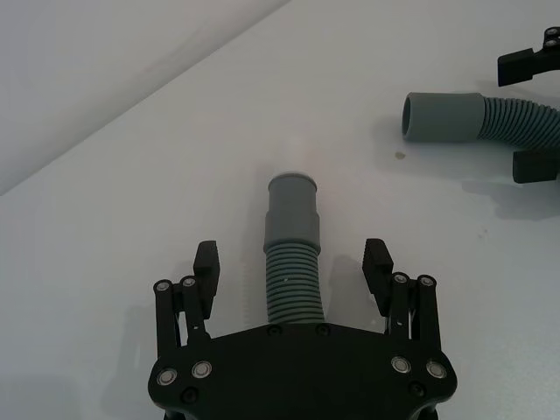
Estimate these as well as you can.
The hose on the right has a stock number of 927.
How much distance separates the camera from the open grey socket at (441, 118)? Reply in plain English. The camera is separated from the open grey socket at (441, 118) by 19.2 centimeters.
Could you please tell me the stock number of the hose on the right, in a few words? Stock number 927
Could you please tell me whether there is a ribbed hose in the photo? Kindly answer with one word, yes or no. Yes
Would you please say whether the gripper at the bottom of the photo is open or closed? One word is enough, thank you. Open
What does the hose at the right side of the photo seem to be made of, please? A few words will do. Grey plastic
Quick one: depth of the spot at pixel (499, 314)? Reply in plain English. The camera depth at the spot at pixel (499, 314) is 14.8 centimeters.
